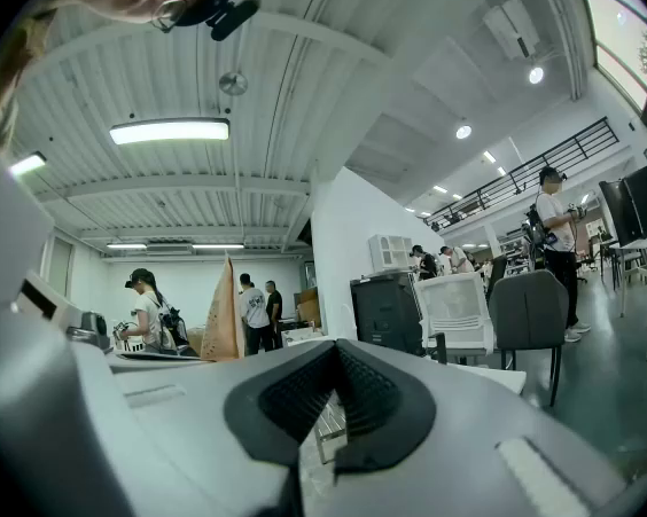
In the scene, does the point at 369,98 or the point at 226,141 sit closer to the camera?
the point at 369,98

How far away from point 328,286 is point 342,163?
138.8 cm

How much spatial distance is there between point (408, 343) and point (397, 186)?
22.400 feet

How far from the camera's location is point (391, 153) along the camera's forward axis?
5.260m

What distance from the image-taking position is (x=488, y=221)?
13.127 feet

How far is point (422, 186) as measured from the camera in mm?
5634

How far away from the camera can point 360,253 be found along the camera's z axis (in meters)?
3.020

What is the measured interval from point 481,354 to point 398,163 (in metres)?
6.822

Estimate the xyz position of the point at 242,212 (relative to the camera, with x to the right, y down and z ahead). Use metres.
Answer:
(-1.520, -0.848, 3.052)

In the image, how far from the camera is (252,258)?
442.2 centimetres

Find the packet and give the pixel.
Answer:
(221, 313)

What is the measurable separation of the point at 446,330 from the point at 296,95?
2191mm

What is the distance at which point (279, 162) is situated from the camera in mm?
1986

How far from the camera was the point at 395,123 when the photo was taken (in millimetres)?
4082

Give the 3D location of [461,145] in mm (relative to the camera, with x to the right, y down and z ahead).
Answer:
(4483, -3746, 4031)

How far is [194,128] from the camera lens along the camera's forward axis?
3.310 ft

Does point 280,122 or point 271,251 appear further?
point 271,251
